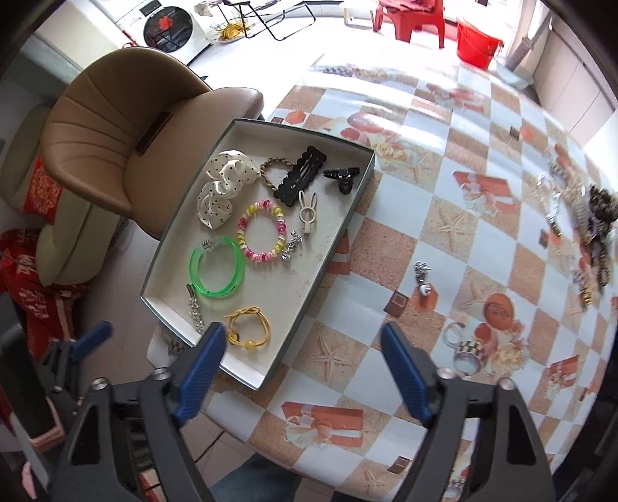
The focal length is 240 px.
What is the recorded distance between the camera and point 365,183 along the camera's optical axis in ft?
0.83

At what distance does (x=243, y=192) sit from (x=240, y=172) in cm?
4.1

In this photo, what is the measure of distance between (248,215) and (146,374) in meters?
1.20

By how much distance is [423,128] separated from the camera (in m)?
0.26

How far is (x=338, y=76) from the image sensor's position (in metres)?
0.30

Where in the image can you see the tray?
(309,286)

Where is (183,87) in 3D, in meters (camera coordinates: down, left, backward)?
(-0.558, 0.376, -0.525)

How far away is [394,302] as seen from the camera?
23.7cm

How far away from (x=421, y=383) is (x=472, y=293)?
0.673 ft

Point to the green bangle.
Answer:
(217,266)

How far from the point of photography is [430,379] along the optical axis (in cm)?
7.3

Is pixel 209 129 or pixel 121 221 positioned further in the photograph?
pixel 121 221

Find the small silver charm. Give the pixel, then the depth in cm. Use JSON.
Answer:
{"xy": [421, 277], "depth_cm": 23.3}

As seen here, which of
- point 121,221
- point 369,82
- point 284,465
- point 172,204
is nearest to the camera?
point 284,465

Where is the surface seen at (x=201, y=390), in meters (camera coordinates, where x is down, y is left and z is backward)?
(0.053, 0.042, -0.083)

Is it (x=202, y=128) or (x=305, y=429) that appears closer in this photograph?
(x=305, y=429)

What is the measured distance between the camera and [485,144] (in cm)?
23.5

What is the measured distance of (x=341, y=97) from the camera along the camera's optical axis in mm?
296

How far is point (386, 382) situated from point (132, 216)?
2.333 feet

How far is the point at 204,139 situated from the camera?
503 millimetres
